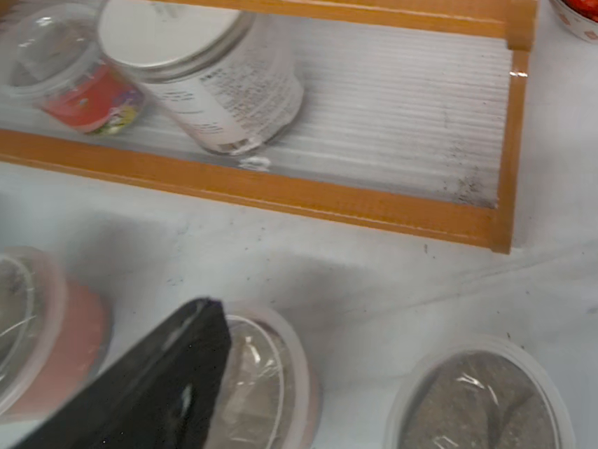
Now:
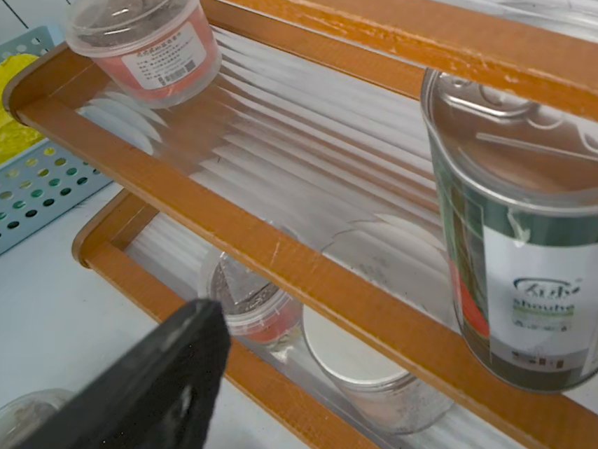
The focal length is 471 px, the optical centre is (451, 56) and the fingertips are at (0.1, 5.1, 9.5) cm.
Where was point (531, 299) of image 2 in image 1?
out of view
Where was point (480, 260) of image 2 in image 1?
out of view
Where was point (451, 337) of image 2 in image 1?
out of view
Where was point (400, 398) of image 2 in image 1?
[228, 93]
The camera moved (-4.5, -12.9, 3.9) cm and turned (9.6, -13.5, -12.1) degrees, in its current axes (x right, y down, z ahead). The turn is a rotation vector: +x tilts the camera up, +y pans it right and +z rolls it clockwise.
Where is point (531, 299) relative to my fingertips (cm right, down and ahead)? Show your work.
Same point in image 1: out of view, so can't triangulate
Depth ≈ 14.3 cm
Right of the camera ≈ 2.5 cm
Down from the camera ≈ 6.9 cm
Offset = (right, down, depth) − fingertips = (2.5, 6.9, 14.3) − (0.1, 5.1, 9.5) = (2.4, 1.8, 4.8) cm
Between the fingers? no
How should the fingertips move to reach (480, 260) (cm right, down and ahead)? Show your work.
Same point in image 1: out of view, so can't triangulate
Depth ≈ 14.3 cm
Right of the camera ≈ 0.9 cm
Down from the camera ≈ 5.8 cm
Offset = (right, down, depth) − fingertips = (0.9, 5.8, 14.3) − (0.1, 5.1, 9.5) = (0.8, 0.7, 4.8) cm
Between the fingers? no
